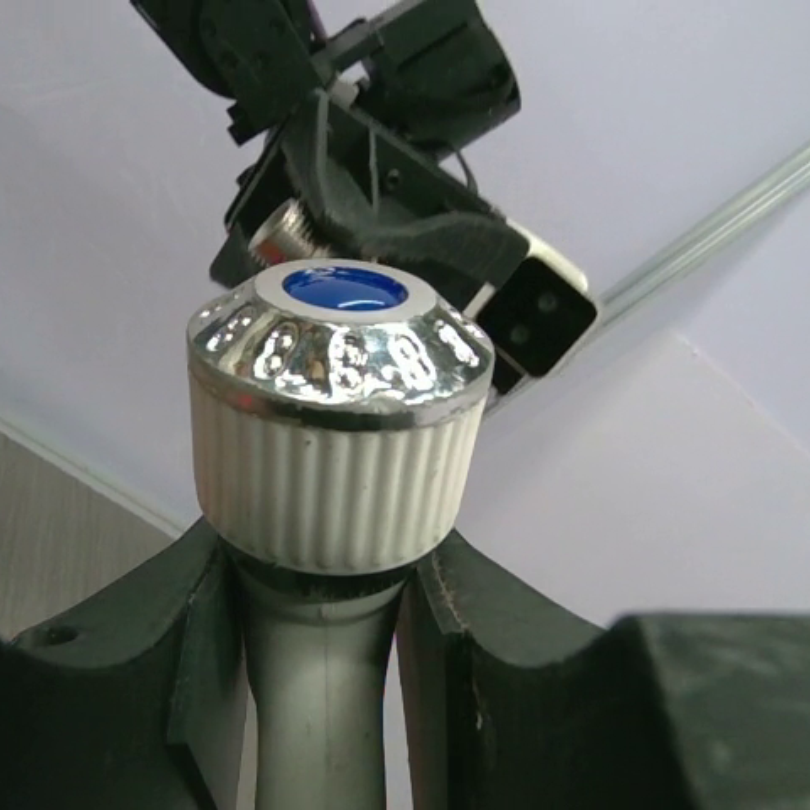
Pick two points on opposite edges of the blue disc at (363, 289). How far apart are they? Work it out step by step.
True size ≈ 1.6 cm
Opposite edges: (286, 289), (405, 289)
Size in the image = 405 − 286 = 119 px
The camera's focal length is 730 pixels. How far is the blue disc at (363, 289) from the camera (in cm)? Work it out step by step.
Distance = focal length × true size ÷ size in the image = 730 × 1.6 ÷ 119 = 9.8 cm
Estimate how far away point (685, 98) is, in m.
0.755
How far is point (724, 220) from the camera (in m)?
0.838
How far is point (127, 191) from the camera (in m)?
0.691
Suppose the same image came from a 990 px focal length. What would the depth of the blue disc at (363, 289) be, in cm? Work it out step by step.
Distance = focal length × true size ÷ size in the image = 990 × 1.6 ÷ 119 = 13.3 cm
